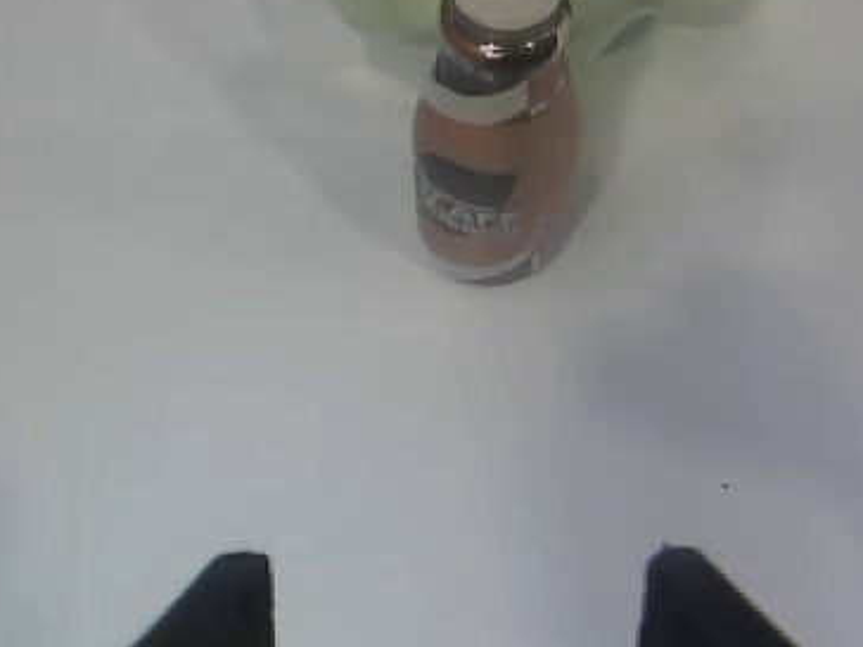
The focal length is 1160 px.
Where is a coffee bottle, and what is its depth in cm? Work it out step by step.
Position in the image: (496, 117)
Endpoints: (425, 91), (572, 91)
Size in pixels = 572 - 425 = 147 px
True size ≈ 4.5 cm
Depth = focal length * true size / size in pixels = 1160 * 4.5 / 147 = 35.5 cm
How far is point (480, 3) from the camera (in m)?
0.314
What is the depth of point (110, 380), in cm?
43.9
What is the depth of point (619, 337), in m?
0.443
